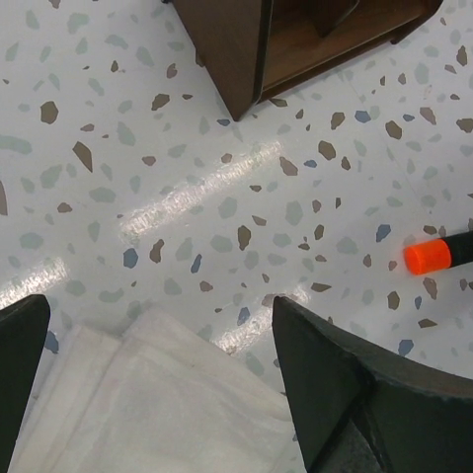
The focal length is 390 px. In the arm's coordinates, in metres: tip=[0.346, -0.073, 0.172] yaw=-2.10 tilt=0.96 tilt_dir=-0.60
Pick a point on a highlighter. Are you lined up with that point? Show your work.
Highlighter: at (460, 249)
Where the gripper would land if it went straight down: (145, 293)
Error right in the image: about 0.273 m
Error up in the image: about 0.038 m
Image right, in the arm's axes = (cos(yaw), sin(yaw)) = (cos(-2.10), sin(-2.10)) = (-0.505, -0.863)
Image up, in the arm's axes = (-sin(yaw), cos(yaw)) = (0.863, -0.505)
Move = error right * image right + error up * image up = 0.273 * (-0.505, -0.863) + 0.038 * (0.863, -0.505) = (-0.105, -0.255) m
Target = tip + move = (0.346, -0.073) + (-0.105, -0.255) = (0.241, -0.328) m
Length of the move = sqrt((-0.105)^2 + (-0.255)^2) = 0.276 m
Lined up (within 0.02 m)? 0.276 >= 0.02, so no
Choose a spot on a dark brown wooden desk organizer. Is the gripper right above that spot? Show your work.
Dark brown wooden desk organizer: at (258, 46)
Where the gripper would land if it went straight down: (145, 293)
Error right in the image: about 0.067 m
Error up in the image: about 0.161 m
Image right, in the arm's axes = (cos(yaw), sin(yaw)) = (cos(-2.10), sin(-2.10)) = (-0.505, -0.863)
Image up, in the arm's axes = (-sin(yaw), cos(yaw)) = (0.863, -0.505)
Move = error right * image right + error up * image up = 0.067 * (-0.505, -0.863) + 0.161 * (0.863, -0.505) = (0.105, -0.139) m
Target = tip + move = (0.346, -0.073) + (0.105, -0.139) = (0.451, -0.212) m
Length of the move = sqrt(0.105^2 + (-0.139)^2) = 0.174 m
Lined up (within 0.02 m)? 0.174 >= 0.02, so no
